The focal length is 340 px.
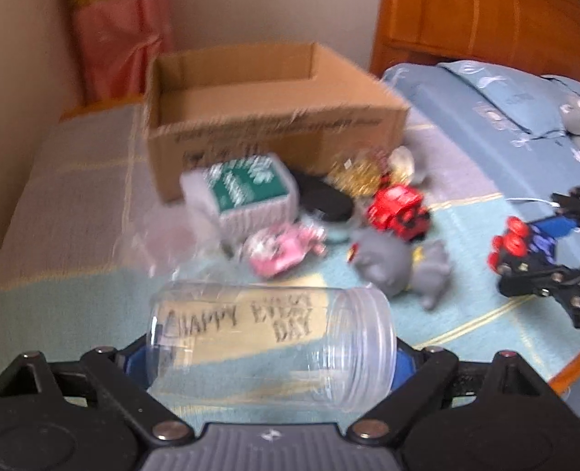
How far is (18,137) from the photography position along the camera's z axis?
370mm

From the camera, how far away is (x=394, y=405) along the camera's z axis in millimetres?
67

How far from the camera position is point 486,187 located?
1.189 ft

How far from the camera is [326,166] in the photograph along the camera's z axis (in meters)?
0.327

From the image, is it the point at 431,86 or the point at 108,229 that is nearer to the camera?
the point at 108,229

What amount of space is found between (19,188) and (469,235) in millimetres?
572

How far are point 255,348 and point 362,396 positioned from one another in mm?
43

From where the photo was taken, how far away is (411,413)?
63 millimetres

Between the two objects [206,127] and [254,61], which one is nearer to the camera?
[206,127]

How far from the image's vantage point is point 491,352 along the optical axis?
215 mm

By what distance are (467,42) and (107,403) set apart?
1357 mm

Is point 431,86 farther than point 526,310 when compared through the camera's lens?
Yes

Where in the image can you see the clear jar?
[270,344]

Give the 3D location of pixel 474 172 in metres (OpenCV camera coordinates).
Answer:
(0.234, -0.081, 0.381)

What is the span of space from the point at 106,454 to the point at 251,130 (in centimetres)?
25.9

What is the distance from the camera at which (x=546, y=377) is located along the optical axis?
19.6 centimetres

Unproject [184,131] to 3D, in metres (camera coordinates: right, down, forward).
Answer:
(-0.082, -0.082, 0.250)

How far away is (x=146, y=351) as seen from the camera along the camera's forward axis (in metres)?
0.108
